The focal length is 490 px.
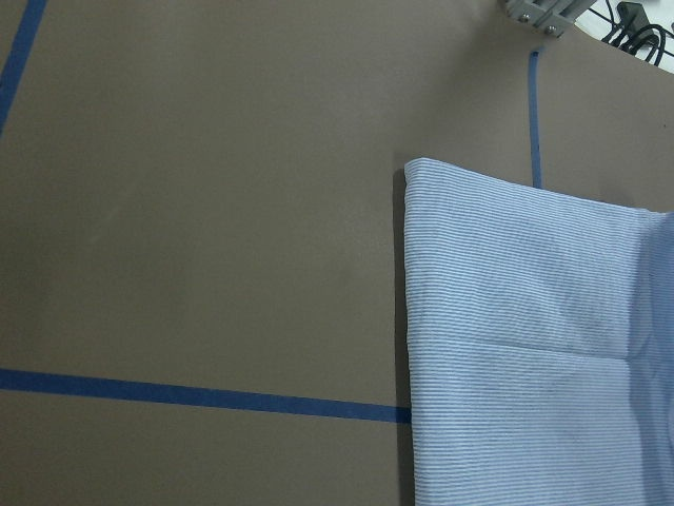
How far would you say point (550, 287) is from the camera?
399 millimetres

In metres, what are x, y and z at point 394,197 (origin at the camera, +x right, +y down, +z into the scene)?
(0.043, -0.044, 0.369)

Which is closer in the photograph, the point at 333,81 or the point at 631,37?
the point at 333,81

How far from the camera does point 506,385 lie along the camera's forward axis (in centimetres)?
35.6

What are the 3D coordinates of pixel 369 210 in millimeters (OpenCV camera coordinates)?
(23, -33, 357)

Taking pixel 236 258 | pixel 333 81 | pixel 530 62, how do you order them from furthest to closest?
pixel 530 62 → pixel 333 81 → pixel 236 258

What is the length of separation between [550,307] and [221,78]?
0.304 m

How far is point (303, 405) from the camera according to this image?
11.88 inches

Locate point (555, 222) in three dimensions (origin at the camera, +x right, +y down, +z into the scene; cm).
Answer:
(18.4, -2.8, 41.4)

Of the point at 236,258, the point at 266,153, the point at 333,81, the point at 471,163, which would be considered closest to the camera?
the point at 236,258

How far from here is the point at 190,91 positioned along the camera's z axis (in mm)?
328

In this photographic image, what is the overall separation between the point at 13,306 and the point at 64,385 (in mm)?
50

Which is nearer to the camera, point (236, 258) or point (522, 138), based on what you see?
point (236, 258)

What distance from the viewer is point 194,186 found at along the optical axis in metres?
0.312

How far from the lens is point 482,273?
14.64 inches

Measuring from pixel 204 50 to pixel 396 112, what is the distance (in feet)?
0.495

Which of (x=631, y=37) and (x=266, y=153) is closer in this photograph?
(x=266, y=153)

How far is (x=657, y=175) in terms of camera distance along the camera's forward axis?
49.7 cm

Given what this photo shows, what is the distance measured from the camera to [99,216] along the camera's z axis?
0.286 metres

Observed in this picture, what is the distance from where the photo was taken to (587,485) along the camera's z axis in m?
0.360

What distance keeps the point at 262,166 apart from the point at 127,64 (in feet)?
0.350

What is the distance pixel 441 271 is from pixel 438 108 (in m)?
0.146
